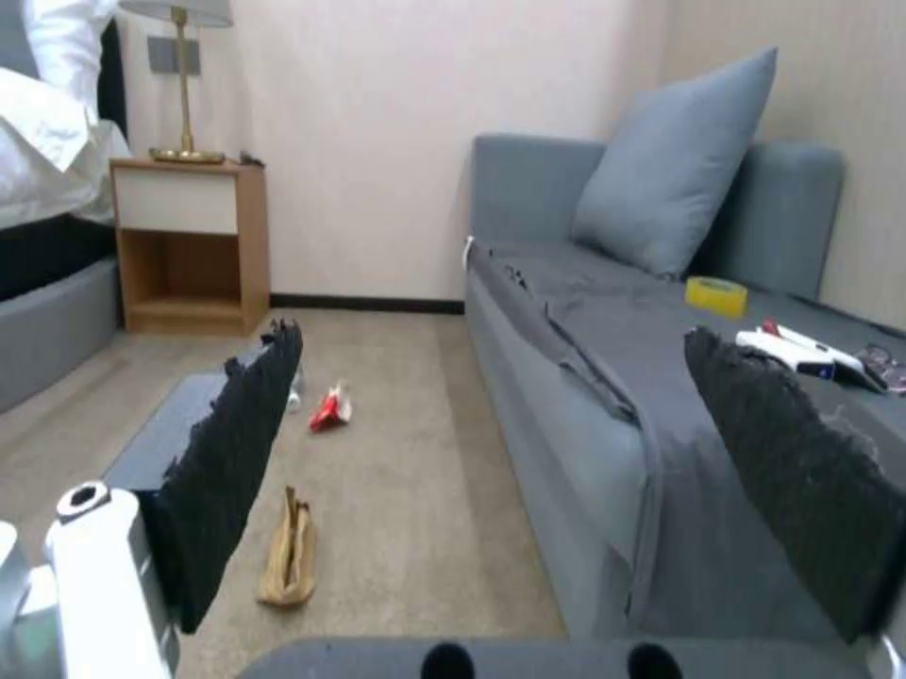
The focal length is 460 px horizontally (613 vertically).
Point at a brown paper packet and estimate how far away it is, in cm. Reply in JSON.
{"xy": [288, 581], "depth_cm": 71.2}
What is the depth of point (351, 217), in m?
1.915
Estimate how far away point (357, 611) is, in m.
0.710
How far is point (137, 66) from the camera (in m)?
1.706
